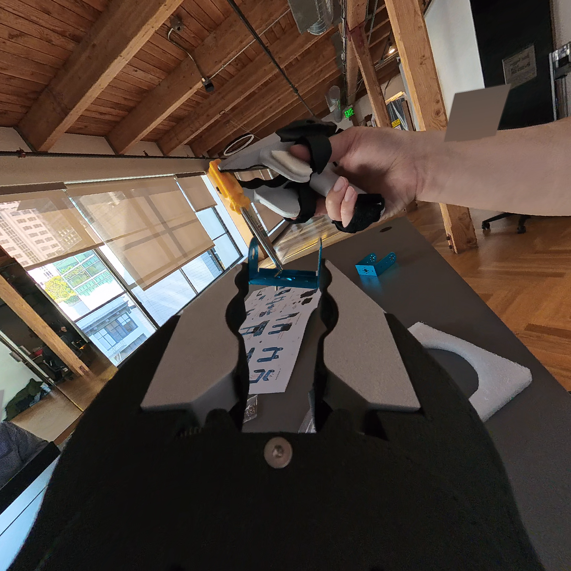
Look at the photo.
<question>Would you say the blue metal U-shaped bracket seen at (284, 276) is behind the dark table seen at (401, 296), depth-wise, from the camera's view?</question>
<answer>no</answer>
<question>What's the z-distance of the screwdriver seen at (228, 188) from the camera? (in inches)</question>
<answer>8.0 in</answer>
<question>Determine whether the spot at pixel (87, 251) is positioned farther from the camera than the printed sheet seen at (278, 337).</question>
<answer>yes</answer>
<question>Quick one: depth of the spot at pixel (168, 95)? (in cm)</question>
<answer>346.3 cm</answer>
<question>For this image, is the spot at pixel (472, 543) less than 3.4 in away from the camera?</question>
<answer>yes</answer>
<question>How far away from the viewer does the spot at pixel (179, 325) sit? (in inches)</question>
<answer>3.5 in</answer>
